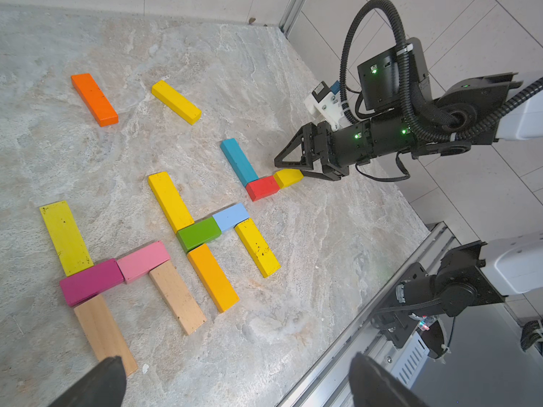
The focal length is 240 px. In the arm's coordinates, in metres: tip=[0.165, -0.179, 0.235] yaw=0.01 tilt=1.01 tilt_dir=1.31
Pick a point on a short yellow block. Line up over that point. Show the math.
Short yellow block: at (261, 254)
Spot straight below the gripper: (164, 364)
Offset right in the image ≈ 0.127 m
Offset up in the image ≈ 0.140 m
Image right, in the arm's axes = (cos(yaw), sin(yaw)) = (cos(0.01), sin(0.01)) = (1.000, 0.010)
Image up, in the arm's axes = (-sin(yaw), cos(yaw)) = (-0.010, 1.000)
Move = offset right × image right + offset up × image up = 0.127 × (1.000, 0.010) + 0.140 × (-0.010, 1.000) = (0.126, 0.141) m
New position = tip + move = (0.165, -0.179) + (0.126, 0.141) = (0.291, -0.038) m
Length of the move = √(0.126² + 0.141²) = 0.189 m
Lined up before moving (within 0.02 m)? 0.189 ≥ 0.02, so no
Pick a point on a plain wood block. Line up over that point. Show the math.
Plain wood block: at (167, 280)
Spot straight below the gripper: (164, 364)
Offset right in the image ≈ -0.009 m
Offset up in the image ≈ 0.089 m
Image right, in the arm's axes = (cos(yaw), sin(yaw)) = (cos(0.01), sin(0.01)) = (1.000, 0.010)
Image up, in the arm's axes = (-sin(yaw), cos(yaw)) = (-0.010, 1.000)
Move = offset right × image right + offset up × image up = -0.009 × (1.000, 0.010) + 0.089 × (-0.010, 1.000) = (-0.010, 0.089) m
New position = tip + move = (0.165, -0.179) + (-0.010, 0.089) = (0.155, -0.090) m
Length of the move = √((-0.010)² + 0.089²) = 0.090 m
Lined up before moving (within 0.02 m)? 0.090 ≥ 0.02, so no
